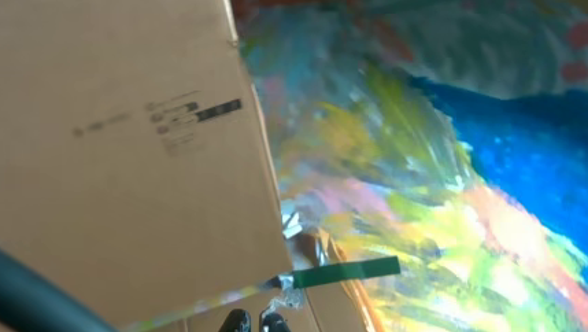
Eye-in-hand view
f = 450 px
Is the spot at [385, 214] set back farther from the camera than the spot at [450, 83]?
nope
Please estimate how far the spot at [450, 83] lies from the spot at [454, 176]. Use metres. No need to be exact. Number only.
0.3
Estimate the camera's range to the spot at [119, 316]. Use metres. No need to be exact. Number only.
1.0
